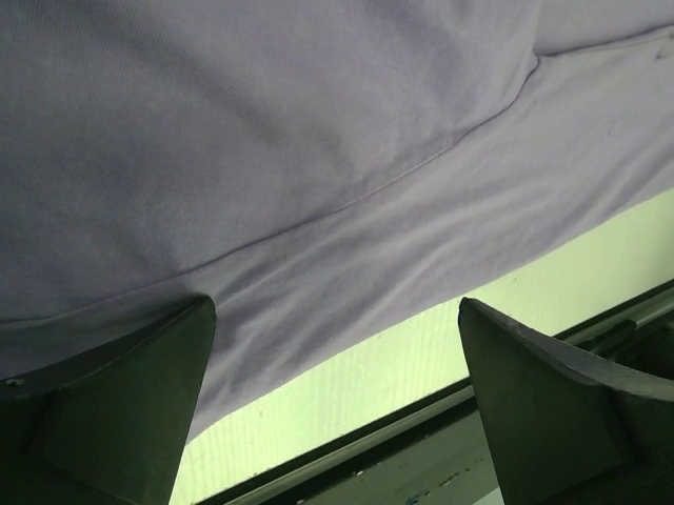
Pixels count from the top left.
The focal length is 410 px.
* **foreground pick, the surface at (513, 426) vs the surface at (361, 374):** surface at (513, 426)
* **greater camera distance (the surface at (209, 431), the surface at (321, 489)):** surface at (321, 489)
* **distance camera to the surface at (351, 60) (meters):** 0.14
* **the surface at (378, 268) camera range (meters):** 0.19
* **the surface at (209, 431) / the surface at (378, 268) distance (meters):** 0.10
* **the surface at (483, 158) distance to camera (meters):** 0.19
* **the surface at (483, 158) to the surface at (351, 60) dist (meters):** 0.08
